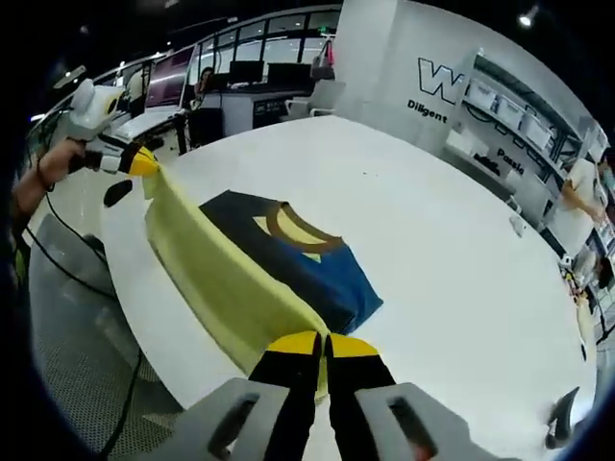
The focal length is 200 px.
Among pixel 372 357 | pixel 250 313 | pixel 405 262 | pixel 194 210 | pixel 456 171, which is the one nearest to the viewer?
pixel 372 357

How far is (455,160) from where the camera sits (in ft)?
5.914

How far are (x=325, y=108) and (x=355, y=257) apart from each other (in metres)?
2.154

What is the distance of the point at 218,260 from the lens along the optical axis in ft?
0.507

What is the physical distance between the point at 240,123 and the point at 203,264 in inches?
87.80

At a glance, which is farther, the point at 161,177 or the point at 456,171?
the point at 456,171

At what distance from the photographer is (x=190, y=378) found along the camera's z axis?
5.81 inches

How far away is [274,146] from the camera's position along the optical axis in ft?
1.838

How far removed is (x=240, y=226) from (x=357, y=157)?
0.437 meters

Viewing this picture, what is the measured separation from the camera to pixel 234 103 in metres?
1.686

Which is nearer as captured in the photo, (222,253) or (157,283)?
(222,253)

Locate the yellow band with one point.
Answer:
(216, 279)

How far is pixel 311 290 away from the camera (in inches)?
9.90

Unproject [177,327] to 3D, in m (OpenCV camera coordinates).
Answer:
(-0.172, 0.106, 0.183)

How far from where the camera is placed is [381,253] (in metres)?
0.322

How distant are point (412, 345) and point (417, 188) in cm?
44.2

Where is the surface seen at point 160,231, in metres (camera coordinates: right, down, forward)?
(-0.224, -0.012, 0.222)

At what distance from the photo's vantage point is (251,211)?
0.337 m
